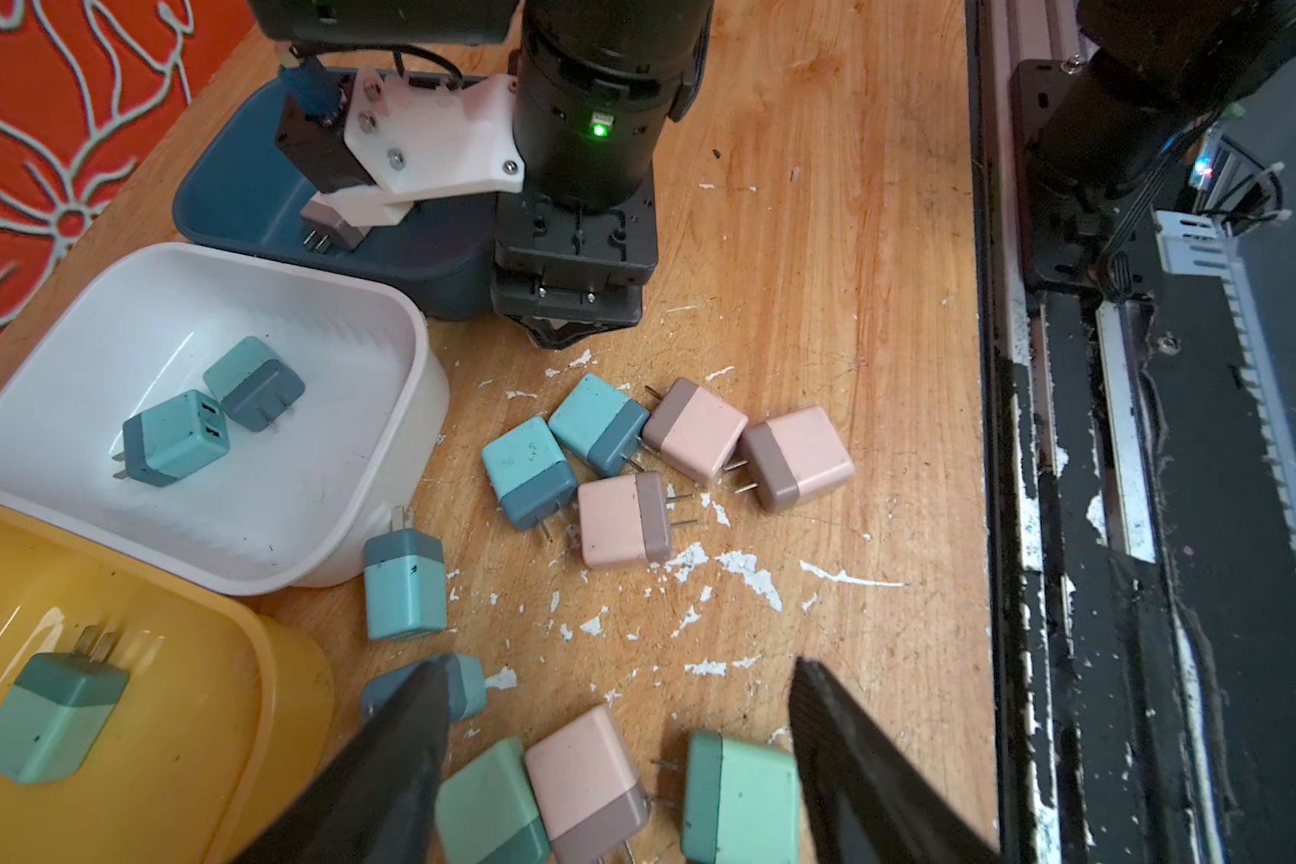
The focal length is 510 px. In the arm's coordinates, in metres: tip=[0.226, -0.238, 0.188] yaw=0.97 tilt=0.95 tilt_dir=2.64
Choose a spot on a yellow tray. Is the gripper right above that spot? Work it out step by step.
Yellow tray: at (200, 762)
Where the gripper would land: (660, 680)
Error right in the image: about -0.234 m
Error up in the image: about -0.034 m
Image right, in the arm's axes = (cos(yaw), sin(yaw)) = (cos(0.97), sin(0.97)) = (0.565, 0.825)
Image up, in the arm's axes = (-sin(yaw), cos(yaw)) = (-0.825, 0.565)
Move = error right * image right + error up * image up = -0.234 * (0.565, 0.825) + (-0.034) * (-0.825, 0.565) = (-0.104, -0.212) m
Goal = tip + move = (0.226, -0.238) + (-0.104, -0.212) = (0.122, -0.450) m
Distance to move = sqrt((-0.104)^2 + (-0.212)^2) = 0.236 m
Lined up (within 0.02 m)? 0.236 >= 0.02, so no
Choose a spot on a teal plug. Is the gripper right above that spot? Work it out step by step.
Teal plug: at (405, 595)
Where the gripper would land: (660, 680)
Error right in the image: about -0.117 m
Error up in the image: about 0.033 m
Image right, in the arm's axes = (cos(yaw), sin(yaw)) = (cos(0.97), sin(0.97)) = (0.565, 0.825)
Image up, in the arm's axes = (-sin(yaw), cos(yaw)) = (-0.825, 0.565)
Move = error right * image right + error up * image up = -0.117 * (0.565, 0.825) + 0.033 * (-0.825, 0.565) = (-0.093, -0.078) m
Goal = tip + move = (0.226, -0.238) + (-0.093, -0.078) = (0.133, -0.316) m
Distance to move = sqrt((-0.093)^2 + (-0.078)^2) = 0.121 m
Lined up (within 0.02 m)? 0.121 >= 0.02, so no
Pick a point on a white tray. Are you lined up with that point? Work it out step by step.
White tray: at (270, 520)
Where the gripper would land: (660, 680)
Error right in the image: about -0.232 m
Error up in the image: about 0.081 m
Image right, in the arm's axes = (cos(yaw), sin(yaw)) = (cos(0.97), sin(0.97)) = (0.565, 0.825)
Image up, in the arm's axes = (-sin(yaw), cos(yaw)) = (-0.825, 0.565)
Move = error right * image right + error up * image up = -0.232 * (0.565, 0.825) + 0.081 * (-0.825, 0.565) = (-0.198, -0.146) m
Goal = tip + move = (0.226, -0.238) + (-0.198, -0.146) = (0.028, -0.384) m
Distance to move = sqrt((-0.198)^2 + (-0.146)^2) = 0.246 m
Lined up (within 0.02 m)? 0.246 >= 0.02, so no
